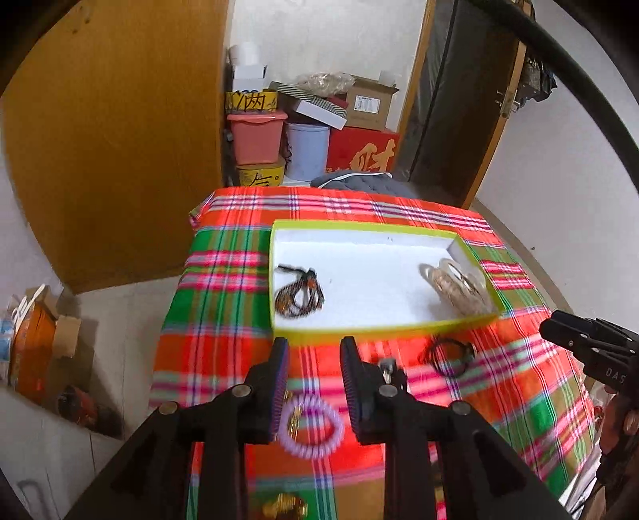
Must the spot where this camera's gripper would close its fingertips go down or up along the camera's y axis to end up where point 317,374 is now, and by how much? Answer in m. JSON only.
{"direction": "down", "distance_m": 0.048}

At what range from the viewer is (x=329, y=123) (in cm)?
85.5

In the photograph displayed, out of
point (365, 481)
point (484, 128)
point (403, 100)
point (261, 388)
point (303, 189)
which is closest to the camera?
point (261, 388)

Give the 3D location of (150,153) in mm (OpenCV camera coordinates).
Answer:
(-451, -342, 487)

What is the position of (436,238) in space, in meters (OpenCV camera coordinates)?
(0.183, -0.062, 0.340)

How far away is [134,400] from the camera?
529 mm

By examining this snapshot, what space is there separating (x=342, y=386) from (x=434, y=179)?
2195mm

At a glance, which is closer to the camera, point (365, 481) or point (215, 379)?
point (365, 481)

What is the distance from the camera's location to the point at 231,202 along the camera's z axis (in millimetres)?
367

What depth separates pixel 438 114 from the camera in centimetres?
139.6

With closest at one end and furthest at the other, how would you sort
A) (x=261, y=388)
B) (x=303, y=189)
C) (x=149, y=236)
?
(x=261, y=388), (x=303, y=189), (x=149, y=236)

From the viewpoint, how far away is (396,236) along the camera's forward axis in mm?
330

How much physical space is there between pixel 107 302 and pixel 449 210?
119.1cm

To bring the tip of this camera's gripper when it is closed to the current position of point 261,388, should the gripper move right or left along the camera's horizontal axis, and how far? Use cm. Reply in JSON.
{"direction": "left", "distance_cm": 1.9}

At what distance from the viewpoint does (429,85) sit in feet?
3.937

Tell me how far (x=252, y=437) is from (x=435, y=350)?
0.223 metres

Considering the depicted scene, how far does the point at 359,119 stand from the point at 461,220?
809 millimetres

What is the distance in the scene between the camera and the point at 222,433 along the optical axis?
2.20 inches

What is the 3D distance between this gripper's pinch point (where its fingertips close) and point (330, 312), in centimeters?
11.8

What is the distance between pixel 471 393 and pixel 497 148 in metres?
2.098

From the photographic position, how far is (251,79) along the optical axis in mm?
640

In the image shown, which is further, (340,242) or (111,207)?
(111,207)

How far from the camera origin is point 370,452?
16.0cm

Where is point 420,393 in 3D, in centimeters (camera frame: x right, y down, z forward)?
(9.7, 10.7, 19.8)

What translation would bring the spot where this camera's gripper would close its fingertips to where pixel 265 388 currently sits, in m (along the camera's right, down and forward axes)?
(-0.018, 0.004, -0.051)

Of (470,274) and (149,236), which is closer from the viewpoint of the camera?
(470,274)

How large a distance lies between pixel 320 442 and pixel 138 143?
2.431 ft
